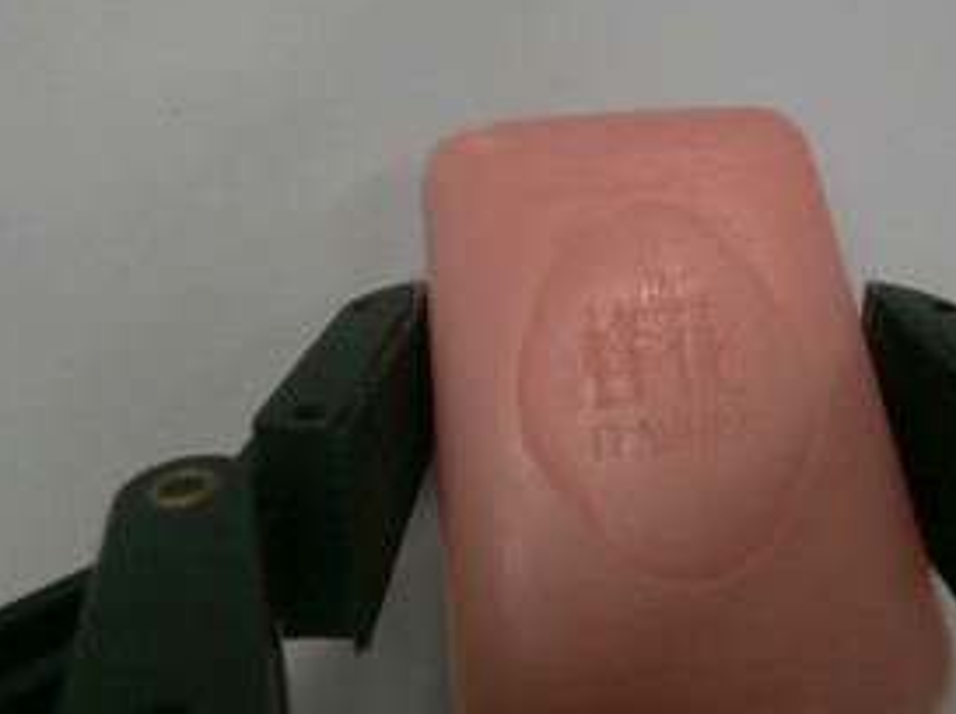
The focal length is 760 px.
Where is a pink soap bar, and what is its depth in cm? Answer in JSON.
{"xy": [691, 565], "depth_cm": 7.3}
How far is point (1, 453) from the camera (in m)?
0.106
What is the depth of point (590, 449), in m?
0.076
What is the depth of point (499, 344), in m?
0.080
